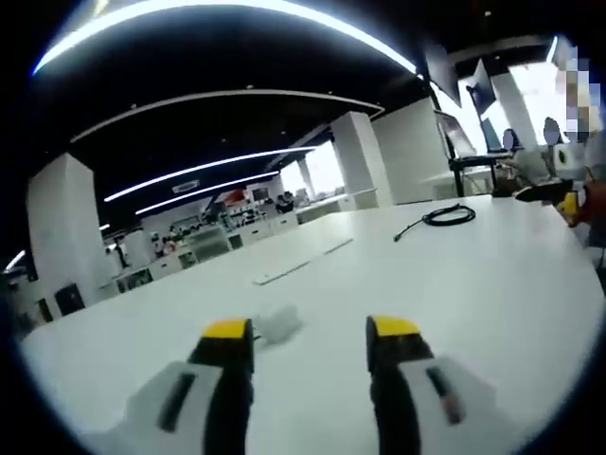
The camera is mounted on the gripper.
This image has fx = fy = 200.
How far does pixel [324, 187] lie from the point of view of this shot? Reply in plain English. The distance between the lens and pixel [324, 187] is 582 centimetres.
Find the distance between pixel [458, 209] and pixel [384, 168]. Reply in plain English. distance from pixel [458, 209] to pixel [384, 168] is roughly 444 centimetres
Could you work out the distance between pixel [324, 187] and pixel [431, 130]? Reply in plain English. The vector from pixel [324, 187] to pixel [431, 130] has a length of 343 centimetres.
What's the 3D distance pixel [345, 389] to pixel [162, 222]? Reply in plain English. The actual distance between pixel [345, 389] and pixel [162, 222] is close to 623 centimetres.
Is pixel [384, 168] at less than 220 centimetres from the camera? no
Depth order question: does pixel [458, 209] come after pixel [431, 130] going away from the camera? no
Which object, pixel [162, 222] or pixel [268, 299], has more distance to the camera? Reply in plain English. For pixel [162, 222] versus pixel [268, 299], the deeper object is pixel [162, 222].
